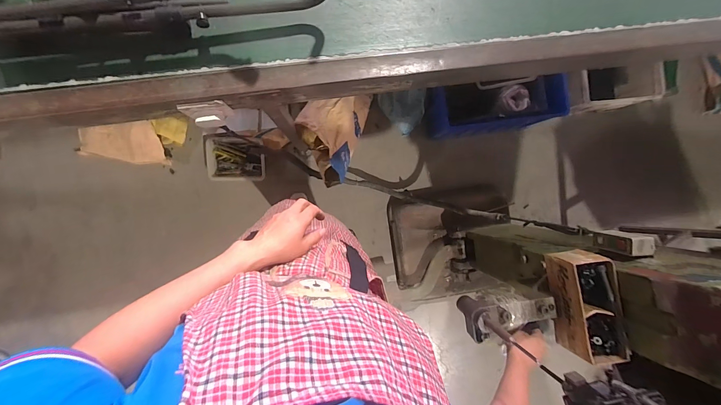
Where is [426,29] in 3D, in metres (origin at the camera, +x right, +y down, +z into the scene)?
(0.133, -0.347, 0.625)

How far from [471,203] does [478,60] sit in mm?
880

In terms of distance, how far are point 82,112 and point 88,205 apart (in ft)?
3.18

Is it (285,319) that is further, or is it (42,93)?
(42,93)

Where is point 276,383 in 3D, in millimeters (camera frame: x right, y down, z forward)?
(-54, 117, 202)

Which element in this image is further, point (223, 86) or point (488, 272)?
point (488, 272)

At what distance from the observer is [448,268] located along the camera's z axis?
1.33 metres

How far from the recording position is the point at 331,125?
3.388ft

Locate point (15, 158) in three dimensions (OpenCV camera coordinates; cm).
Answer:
(-141.3, -18.1, 127.6)

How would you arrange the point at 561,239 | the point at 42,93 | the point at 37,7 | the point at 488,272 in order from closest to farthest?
the point at 37,7 → the point at 42,93 → the point at 561,239 → the point at 488,272

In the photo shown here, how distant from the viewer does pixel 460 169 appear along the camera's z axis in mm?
1399

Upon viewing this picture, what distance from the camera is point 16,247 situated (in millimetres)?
1284

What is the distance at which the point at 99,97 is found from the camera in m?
0.58

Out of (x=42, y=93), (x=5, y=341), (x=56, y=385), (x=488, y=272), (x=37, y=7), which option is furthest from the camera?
(x=5, y=341)

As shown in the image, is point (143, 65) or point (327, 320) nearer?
point (327, 320)

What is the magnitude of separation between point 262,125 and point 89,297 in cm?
101.0

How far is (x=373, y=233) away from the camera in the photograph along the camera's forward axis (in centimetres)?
141.3

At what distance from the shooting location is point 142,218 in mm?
1330

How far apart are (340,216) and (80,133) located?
110.7 cm

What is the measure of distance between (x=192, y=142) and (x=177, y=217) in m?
0.33

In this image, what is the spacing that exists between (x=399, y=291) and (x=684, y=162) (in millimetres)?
1766

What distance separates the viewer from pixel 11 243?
1285mm

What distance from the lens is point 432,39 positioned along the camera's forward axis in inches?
24.79
